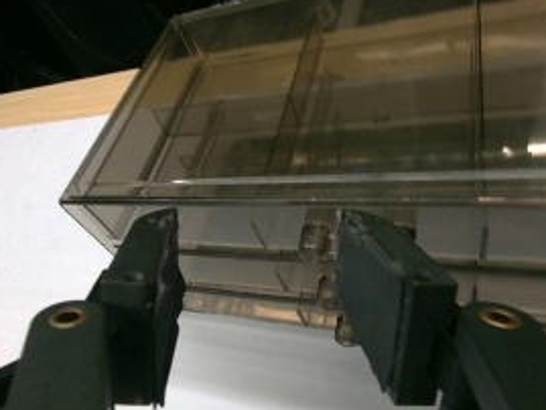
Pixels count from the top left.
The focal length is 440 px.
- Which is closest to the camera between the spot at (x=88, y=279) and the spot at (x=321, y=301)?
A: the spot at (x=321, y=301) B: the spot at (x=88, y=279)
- A: the spot at (x=321, y=301)
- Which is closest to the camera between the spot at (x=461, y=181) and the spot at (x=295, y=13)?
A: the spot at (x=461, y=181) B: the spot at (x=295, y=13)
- A: the spot at (x=461, y=181)
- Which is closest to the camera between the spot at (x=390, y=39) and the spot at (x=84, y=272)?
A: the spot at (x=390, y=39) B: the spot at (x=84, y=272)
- A: the spot at (x=390, y=39)
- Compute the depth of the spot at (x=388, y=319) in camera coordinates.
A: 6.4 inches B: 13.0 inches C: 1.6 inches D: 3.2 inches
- D: 3.2 inches
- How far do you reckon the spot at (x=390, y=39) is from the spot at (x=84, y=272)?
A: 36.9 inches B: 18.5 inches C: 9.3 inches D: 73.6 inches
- C: 9.3 inches
